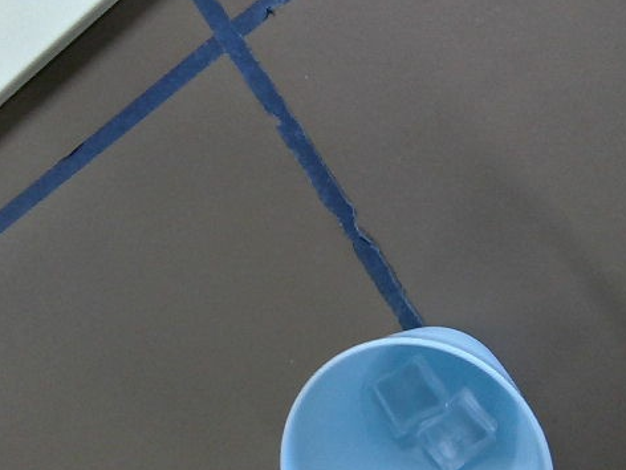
<question>Guess how far the spot at pixel (76,122) is from the lens. Measure in cm.</question>
<answer>approximately 29.9 cm</answer>
<question>please estimate depth for the spot at pixel (203,161)
Measure in cm.</question>
<answer>approximately 28.0 cm</answer>
<question>Is the spot at pixel (525,129) set back farther from the camera than the spot at pixel (121,158)? Yes or no?</question>
<answer>no</answer>
<question>At what distance from the camera does the spot at pixel (212,0) appear? Measure in cm.</question>
<answer>approximately 27.7 cm</answer>
<question>What's the range from the camera to the spot at pixel (337,195)? Measure in cm.</question>
<answer>approximately 26.2 cm</answer>
<question>How much distance separates the camera from the spot at pixel (475,90)? Measure in cm.</question>
<answer>approximately 24.4 cm</answer>
